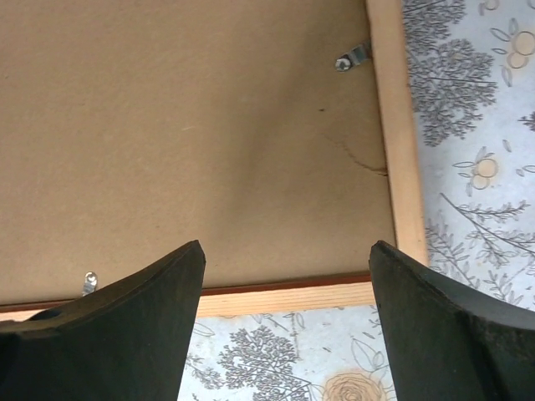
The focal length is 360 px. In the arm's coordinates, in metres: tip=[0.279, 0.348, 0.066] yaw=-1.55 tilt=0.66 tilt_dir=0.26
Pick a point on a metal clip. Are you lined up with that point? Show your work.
Metal clip: at (359, 54)
Where the gripper would land if lowered straight down: (303, 216)
Error right in the image ≈ 0.027 m
Error up in the image ≈ 0.081 m
Image right, in the arm's axes = (cos(yaw), sin(yaw)) = (cos(-1.55), sin(-1.55)) = (0.021, -1.000)
Image up, in the arm's axes = (-sin(yaw), cos(yaw)) = (1.000, 0.021)
Move = error right · image right + error up · image up = 0.027 · (0.021, -1.000) + 0.081 · (1.000, 0.021) = (0.082, -0.025) m
New position = tip + move = (0.279, 0.348) + (0.082, -0.025) = (0.361, 0.323) m
Distance to move = √(0.082² + (-0.025)²) = 0.086 m
Lined up (within 0.02 m)? 0.086 ≥ 0.02, so no
